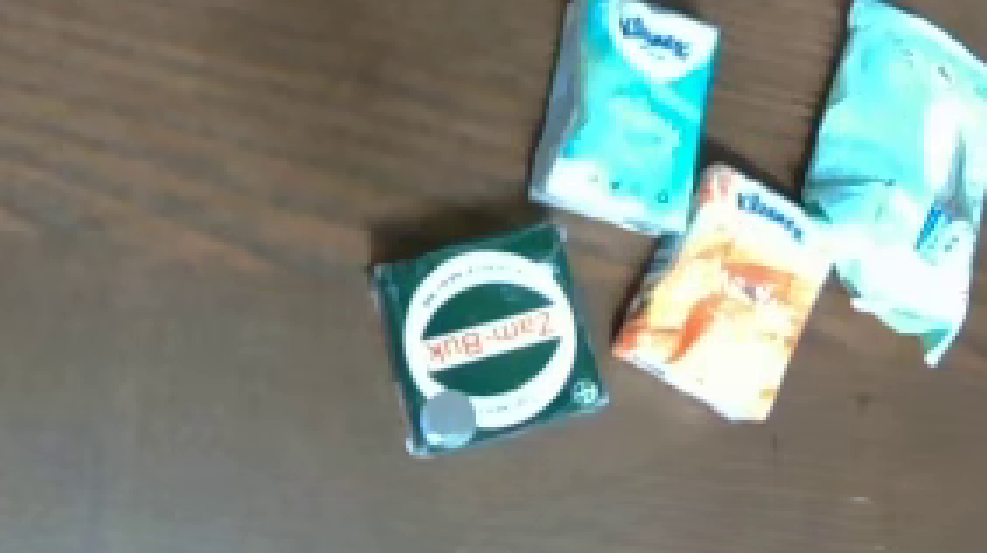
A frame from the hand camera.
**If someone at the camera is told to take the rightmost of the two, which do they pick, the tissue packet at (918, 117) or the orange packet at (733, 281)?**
The tissue packet

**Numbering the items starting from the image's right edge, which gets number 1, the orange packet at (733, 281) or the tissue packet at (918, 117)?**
The tissue packet

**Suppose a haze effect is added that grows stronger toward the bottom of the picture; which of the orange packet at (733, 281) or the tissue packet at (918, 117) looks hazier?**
The orange packet

